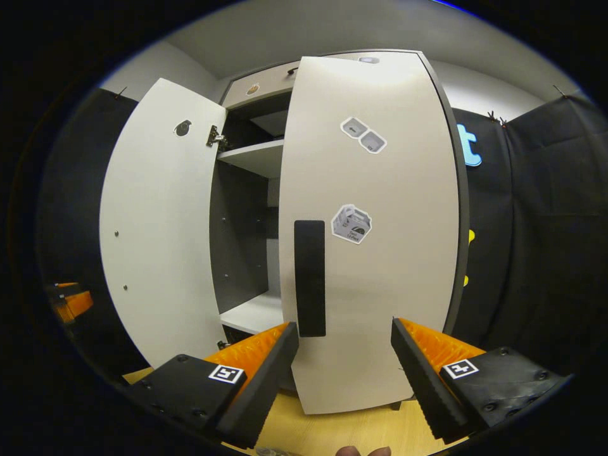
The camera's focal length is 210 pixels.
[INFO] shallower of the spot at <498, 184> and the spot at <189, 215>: spot at <189, 215>
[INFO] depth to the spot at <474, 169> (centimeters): 66
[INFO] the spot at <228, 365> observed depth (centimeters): 8
